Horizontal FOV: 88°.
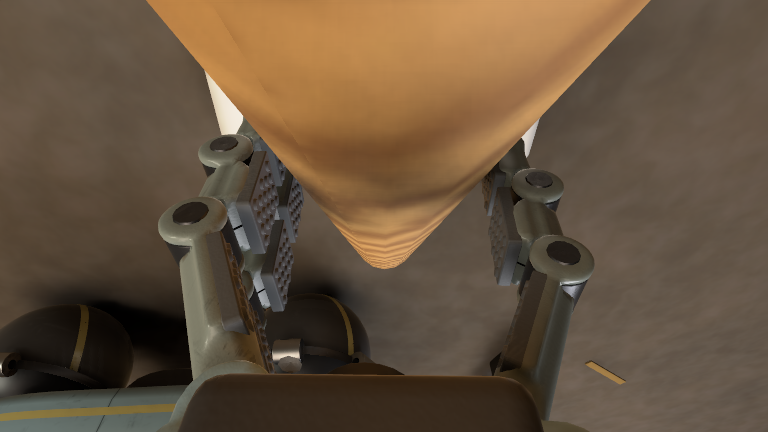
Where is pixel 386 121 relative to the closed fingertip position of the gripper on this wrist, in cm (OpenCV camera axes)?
(-0.1, 0.8, -10.2)

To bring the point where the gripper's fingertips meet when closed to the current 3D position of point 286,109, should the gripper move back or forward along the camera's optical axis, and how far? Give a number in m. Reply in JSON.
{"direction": "back", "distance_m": 0.099}

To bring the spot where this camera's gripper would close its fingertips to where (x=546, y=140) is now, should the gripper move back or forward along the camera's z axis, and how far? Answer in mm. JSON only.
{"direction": "forward", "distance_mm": 306}

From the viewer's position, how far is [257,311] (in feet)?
0.372

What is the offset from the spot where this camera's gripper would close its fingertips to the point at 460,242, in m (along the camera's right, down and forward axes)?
(0.105, 0.055, 0.409)

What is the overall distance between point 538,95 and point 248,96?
36mm

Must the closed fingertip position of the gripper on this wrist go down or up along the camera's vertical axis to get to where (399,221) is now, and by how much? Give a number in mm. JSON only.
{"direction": "down", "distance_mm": 20}

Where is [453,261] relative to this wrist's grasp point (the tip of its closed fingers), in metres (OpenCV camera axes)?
(0.100, 0.085, 0.434)

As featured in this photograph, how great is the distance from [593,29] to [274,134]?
0.151 feet

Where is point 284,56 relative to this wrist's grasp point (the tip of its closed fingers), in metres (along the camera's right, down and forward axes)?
(-0.010, 0.005, -0.110)

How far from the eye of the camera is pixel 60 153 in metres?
0.437

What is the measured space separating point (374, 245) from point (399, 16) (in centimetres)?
17.2

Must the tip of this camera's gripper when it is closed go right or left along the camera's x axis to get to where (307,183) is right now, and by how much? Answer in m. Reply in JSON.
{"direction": "left", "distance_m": 0.020}

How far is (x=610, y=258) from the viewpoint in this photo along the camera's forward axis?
0.588m

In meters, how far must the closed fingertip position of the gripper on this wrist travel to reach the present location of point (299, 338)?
0.384

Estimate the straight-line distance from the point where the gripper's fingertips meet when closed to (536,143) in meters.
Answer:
0.358

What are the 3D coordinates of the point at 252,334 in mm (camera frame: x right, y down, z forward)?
(-25, 23, 76)

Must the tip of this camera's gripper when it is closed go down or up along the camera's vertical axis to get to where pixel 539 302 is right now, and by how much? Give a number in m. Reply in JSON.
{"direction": "down", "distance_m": 0.038}

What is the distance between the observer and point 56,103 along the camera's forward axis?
39.9 centimetres

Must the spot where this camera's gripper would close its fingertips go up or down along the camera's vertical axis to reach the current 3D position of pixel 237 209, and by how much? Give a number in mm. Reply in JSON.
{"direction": "down", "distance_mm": 17}
